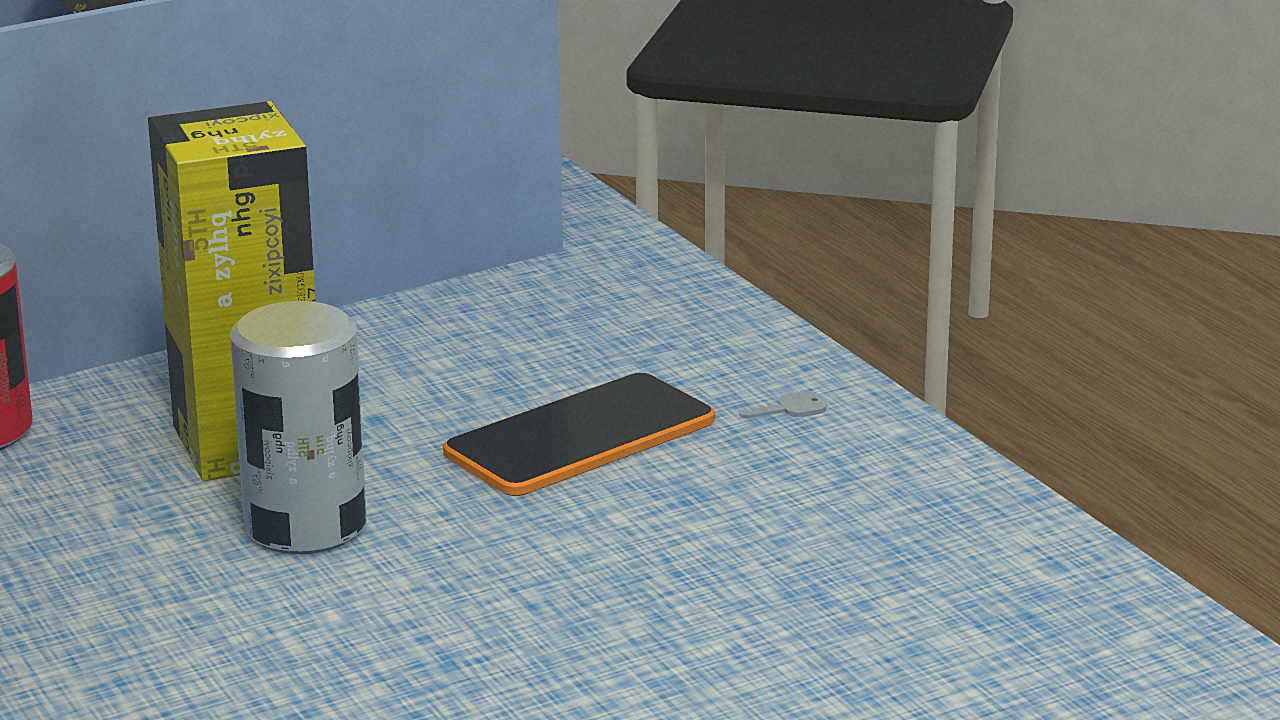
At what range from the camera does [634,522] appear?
1.59 metres

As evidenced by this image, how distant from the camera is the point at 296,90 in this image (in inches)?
70.01

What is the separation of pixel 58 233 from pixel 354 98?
0.20 metres

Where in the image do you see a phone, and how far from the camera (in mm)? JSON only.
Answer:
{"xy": [577, 433], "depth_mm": 1671}

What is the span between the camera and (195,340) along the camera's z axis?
1.60 metres

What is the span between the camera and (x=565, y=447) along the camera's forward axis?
5.431 ft

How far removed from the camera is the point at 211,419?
1.62 meters

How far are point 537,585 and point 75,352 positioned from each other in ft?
1.27

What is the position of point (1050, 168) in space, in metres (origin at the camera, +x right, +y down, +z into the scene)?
(0.616, -0.287, 4.399)

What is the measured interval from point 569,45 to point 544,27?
2.67 meters

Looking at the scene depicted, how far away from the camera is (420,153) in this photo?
1843mm

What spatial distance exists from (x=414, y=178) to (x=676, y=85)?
181.7cm

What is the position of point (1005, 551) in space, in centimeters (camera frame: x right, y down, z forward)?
(19.5, 10.2, 156.1)

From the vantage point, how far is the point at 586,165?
4.59 meters

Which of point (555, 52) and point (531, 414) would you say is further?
point (555, 52)

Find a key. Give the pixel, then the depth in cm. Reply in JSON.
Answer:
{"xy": [791, 406], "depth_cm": 171.2}

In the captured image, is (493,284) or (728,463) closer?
(728,463)

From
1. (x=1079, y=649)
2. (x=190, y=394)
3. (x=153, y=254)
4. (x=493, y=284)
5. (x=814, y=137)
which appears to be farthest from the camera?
(x=814, y=137)

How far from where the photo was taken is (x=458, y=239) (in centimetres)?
188.2
